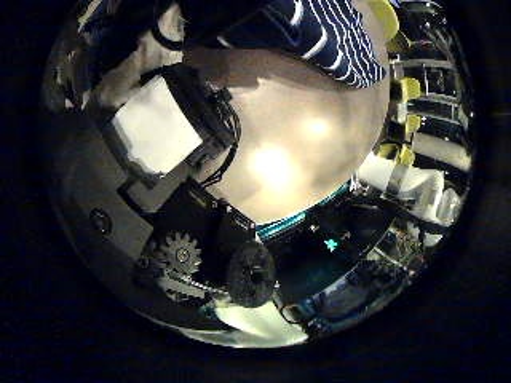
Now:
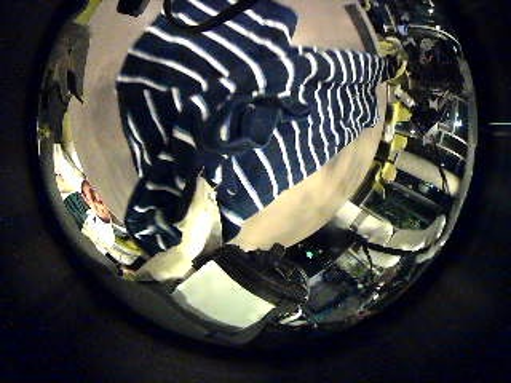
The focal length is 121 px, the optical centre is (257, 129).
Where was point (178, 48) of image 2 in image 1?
out of view
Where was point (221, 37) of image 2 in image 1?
out of view
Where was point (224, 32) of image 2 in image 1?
out of view
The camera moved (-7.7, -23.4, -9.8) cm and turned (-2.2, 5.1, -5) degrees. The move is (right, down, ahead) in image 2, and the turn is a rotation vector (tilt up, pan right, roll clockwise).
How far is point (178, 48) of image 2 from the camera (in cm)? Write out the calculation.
Same point in image 1: out of view, so can't triangulate
Depth ≈ 9.3 cm
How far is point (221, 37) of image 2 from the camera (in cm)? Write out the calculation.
Same point in image 1: out of view, so can't triangulate
Depth ≈ 10.5 cm
